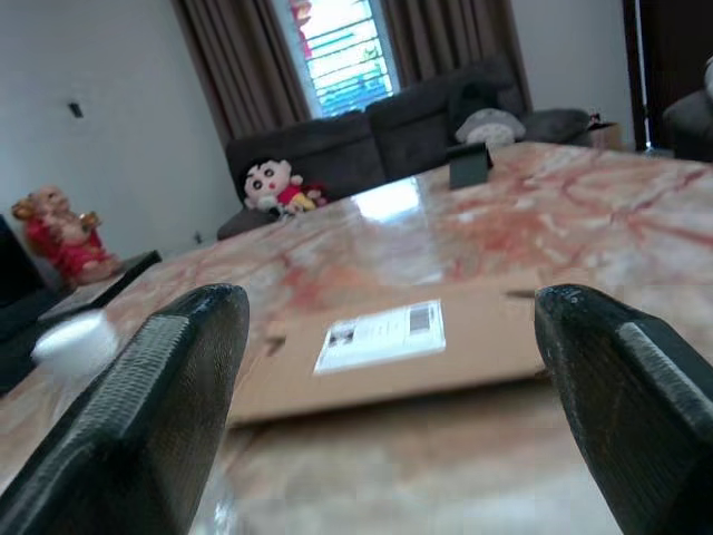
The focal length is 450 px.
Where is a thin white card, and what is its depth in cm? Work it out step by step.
Location: (399, 333)
Edge pixels: (323, 347), (443, 325)
Size in the image = sqrt((443 - 323)^2 + (347 - 325)^2) = 122 px
Physical size ≈ 10.5 cm
Depth = focal length * physical size / size in the image = 450 * 10.5 / 122 = 38.7 cm
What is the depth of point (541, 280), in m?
0.389
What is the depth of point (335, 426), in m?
0.311
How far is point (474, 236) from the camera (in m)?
0.556
